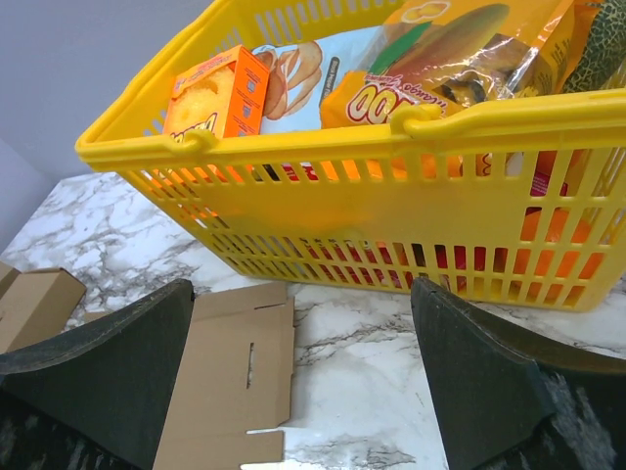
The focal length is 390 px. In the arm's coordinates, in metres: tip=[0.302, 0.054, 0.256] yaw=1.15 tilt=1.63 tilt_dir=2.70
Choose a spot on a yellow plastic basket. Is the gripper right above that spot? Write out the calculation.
Yellow plastic basket: pixel (362, 230)
Where the gripper would land: (404, 450)
Gap right in the picture ≈ 0.010 m, after correcting for the viewing angle (in raw pixels, the point is left of the landing spot)
Gap up in the picture ≈ 0.129 m
Picture right, in the arm's axes = (cos(yaw), sin(yaw)) = (cos(1.15), sin(1.15)) = (0.408, 0.913)
Picture up, in the arm's axes = (-sin(yaw), cos(yaw)) = (-0.913, 0.408)
Move = gap right × picture right + gap up × picture up = 0.010 × (0.408, 0.913) + 0.129 × (-0.913, 0.408) = (-0.114, 0.062) m
Goal = tip + move = (0.302, 0.054) + (-0.114, 0.062) = (0.188, 0.116) m
Length of the move = √((-0.114)² + 0.062²) = 0.130 m
Lined up (within 0.02 m)? 0.130 ≥ 0.02, so no
